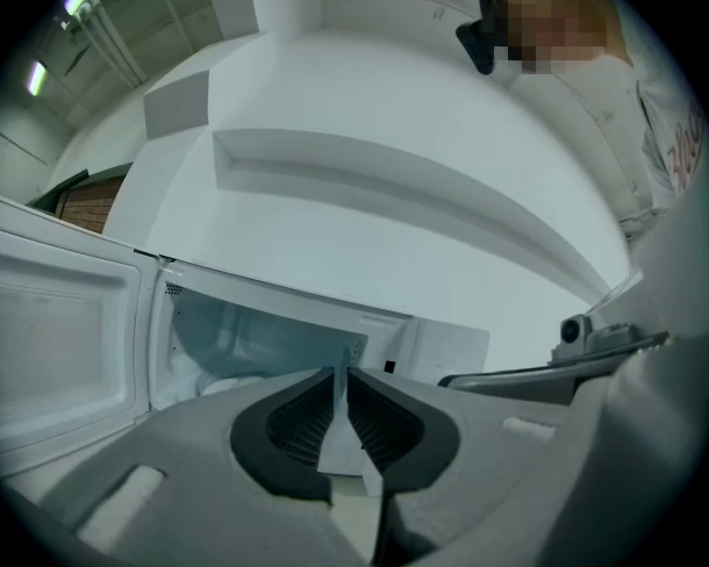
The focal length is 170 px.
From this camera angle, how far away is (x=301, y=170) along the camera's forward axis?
0.577 metres

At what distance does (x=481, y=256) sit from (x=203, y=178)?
1.090 meters

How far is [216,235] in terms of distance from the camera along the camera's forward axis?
0.515 m

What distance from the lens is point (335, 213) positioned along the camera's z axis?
22.46 inches

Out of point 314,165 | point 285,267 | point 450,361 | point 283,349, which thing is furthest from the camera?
point 314,165

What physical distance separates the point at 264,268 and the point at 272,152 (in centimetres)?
44.2

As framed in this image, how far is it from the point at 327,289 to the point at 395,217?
34.8cm

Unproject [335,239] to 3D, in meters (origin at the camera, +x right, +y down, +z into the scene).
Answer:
(-0.062, -0.143, 0.559)

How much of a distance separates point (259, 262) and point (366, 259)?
0.348 metres

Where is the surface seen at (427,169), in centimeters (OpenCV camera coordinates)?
(24.2, -37.7, 49.8)

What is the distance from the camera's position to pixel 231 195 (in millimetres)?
537

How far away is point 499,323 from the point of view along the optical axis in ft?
1.950

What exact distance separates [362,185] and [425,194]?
0.254 metres

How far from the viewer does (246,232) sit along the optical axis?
0.529m

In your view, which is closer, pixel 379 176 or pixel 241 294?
pixel 241 294

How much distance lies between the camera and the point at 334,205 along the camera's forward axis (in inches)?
22.58

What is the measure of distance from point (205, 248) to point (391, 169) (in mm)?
715

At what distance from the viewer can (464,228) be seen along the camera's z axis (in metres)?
0.623

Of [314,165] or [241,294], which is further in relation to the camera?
[314,165]

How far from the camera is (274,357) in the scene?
411mm

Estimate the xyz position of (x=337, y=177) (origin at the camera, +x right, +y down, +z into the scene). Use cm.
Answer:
(-6.0, -39.4, 58.8)

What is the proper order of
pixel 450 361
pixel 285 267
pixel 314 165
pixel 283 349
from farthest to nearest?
pixel 314 165, pixel 285 267, pixel 283 349, pixel 450 361
